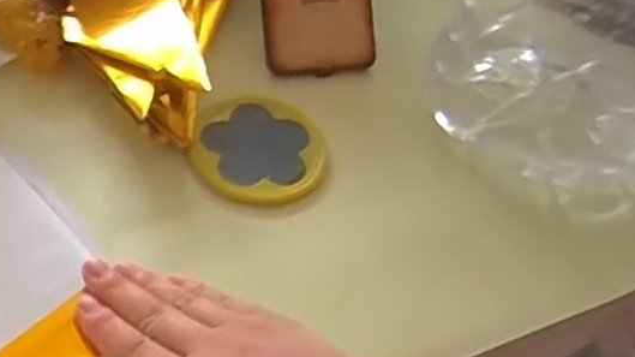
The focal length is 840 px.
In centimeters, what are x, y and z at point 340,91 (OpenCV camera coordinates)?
(1.4, -5.9, 57.1)

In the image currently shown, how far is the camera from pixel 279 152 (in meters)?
0.515

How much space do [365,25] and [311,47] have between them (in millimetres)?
41

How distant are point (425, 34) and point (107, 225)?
0.908 feet

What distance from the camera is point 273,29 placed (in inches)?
22.06

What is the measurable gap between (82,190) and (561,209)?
0.287 metres

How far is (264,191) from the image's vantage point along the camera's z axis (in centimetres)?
48.9

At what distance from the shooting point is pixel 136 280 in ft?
1.384

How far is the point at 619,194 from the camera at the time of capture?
21.20 inches

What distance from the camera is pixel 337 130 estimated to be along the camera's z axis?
1.761 ft

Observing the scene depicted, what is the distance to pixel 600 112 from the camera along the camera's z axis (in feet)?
1.876

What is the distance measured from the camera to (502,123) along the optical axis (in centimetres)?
55.2

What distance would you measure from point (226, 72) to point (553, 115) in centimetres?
21.3

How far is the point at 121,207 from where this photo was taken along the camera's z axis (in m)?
0.467

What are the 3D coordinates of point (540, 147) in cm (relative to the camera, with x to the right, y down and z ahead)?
(13.5, -2.0, 53.6)

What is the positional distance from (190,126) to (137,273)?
0.114 metres

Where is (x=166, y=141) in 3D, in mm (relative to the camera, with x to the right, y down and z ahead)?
(-90, -22, 490)
